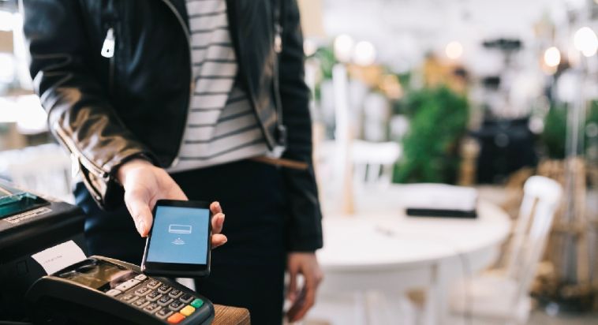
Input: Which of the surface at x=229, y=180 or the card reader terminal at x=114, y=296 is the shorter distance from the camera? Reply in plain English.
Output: The nearer to the camera, of the surface at x=229, y=180 and the card reader terminal at x=114, y=296, is the card reader terminal at x=114, y=296.
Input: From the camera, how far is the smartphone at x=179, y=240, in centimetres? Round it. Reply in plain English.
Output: Looking through the camera, the smartphone at x=179, y=240 is about 90 cm away.
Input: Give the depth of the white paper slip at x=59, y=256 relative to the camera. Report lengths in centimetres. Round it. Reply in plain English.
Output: The camera is separated from the white paper slip at x=59, y=256 by 90 cm.
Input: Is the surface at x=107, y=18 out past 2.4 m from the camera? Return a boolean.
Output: False
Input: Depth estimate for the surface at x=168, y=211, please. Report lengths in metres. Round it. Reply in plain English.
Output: Seen from the camera, the surface at x=168, y=211 lies at a depth of 0.92 m.
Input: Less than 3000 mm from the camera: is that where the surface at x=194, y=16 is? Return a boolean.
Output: True
